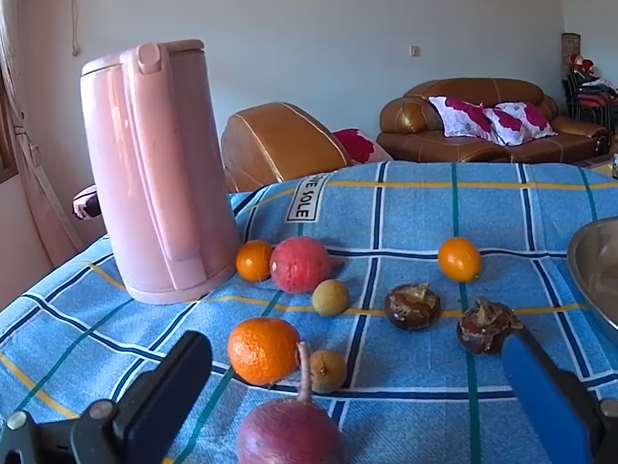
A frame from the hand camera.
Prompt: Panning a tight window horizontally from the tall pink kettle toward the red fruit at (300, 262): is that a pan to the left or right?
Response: right

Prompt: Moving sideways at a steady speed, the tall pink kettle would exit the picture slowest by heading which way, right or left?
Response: right

